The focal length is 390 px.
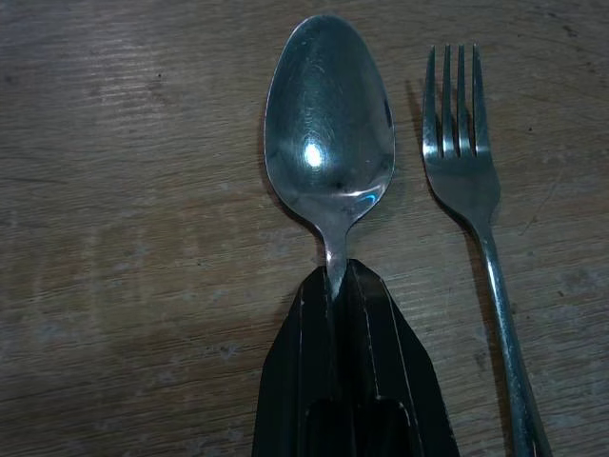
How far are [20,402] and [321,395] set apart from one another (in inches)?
3.28

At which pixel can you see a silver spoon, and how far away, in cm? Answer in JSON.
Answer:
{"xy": [327, 143], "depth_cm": 11.1}

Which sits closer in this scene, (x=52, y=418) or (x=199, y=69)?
(x=52, y=418)

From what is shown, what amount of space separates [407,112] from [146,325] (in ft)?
0.353

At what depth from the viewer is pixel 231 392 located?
0.101m

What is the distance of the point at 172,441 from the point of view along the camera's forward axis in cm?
9.7

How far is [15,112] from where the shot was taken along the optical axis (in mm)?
120

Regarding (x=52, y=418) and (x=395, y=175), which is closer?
(x=52, y=418)

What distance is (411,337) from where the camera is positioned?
76mm

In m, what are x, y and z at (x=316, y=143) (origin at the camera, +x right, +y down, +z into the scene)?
(0.002, -0.024, 0.110)

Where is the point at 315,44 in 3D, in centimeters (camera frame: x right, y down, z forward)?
(0.2, -5.5, 11.3)

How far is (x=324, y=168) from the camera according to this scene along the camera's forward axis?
0.109 m

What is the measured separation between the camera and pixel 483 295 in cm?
11.4

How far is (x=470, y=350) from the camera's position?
0.354 ft

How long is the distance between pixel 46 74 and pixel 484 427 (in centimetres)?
17.1

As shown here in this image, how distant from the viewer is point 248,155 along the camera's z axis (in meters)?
0.123

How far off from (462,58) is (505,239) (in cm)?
6.6

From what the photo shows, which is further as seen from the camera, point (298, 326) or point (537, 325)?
point (537, 325)
